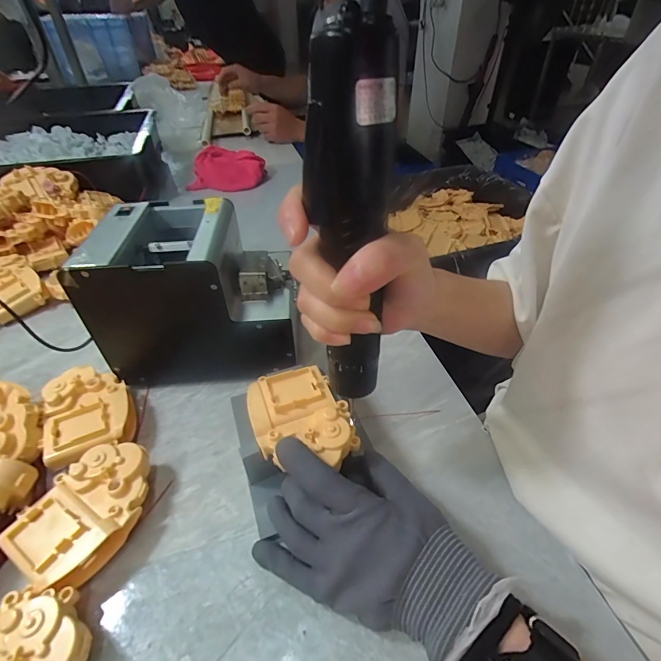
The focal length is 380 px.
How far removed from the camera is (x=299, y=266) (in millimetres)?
207

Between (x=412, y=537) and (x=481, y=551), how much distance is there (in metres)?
0.085

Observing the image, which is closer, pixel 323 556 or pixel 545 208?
pixel 323 556

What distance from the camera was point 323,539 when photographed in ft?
0.794

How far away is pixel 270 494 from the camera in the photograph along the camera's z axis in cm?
29.7

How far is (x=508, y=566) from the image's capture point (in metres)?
0.265

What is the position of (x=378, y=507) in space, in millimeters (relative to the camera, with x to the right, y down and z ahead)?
(30, 111, 237)

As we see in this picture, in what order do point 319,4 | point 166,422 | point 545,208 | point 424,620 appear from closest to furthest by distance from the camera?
1. point 424,620
2. point 545,208
3. point 166,422
4. point 319,4

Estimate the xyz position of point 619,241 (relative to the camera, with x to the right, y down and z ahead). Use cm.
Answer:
(16.7, -5.1, 21.8)

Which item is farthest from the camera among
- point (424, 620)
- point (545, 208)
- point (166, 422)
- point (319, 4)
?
point (319, 4)

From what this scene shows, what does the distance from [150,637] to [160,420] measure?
0.172 metres

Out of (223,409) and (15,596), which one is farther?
(223,409)

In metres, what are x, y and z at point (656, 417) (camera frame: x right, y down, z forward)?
(0.163, 0.043, 0.189)

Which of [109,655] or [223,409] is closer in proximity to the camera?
[109,655]

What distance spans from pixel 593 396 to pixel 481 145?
2491mm

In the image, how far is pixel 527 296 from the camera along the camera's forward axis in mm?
305

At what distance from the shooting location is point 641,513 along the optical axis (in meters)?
0.210

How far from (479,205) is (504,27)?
199.0 cm

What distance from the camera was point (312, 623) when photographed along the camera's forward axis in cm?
24.5

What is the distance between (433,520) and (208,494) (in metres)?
0.180

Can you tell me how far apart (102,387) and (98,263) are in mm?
128

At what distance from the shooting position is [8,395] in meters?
0.331

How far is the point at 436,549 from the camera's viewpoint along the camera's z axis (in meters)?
0.228
